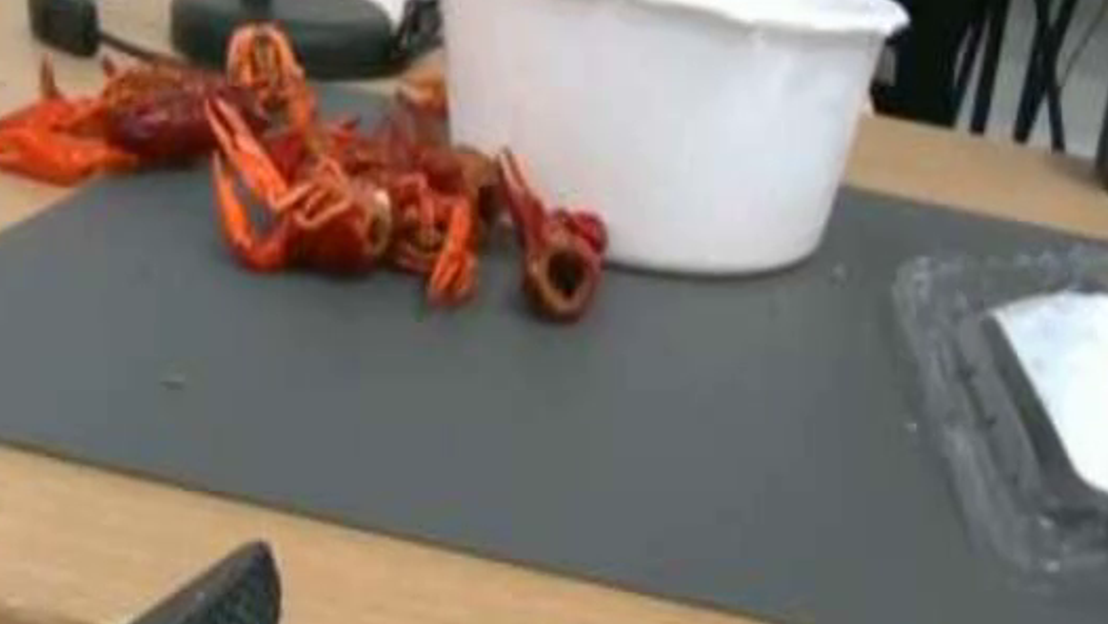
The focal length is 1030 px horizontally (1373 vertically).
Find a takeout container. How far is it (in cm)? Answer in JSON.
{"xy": [673, 85], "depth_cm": 40.6}
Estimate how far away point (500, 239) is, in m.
0.45
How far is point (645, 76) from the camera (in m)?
0.40
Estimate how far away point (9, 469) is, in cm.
27.4
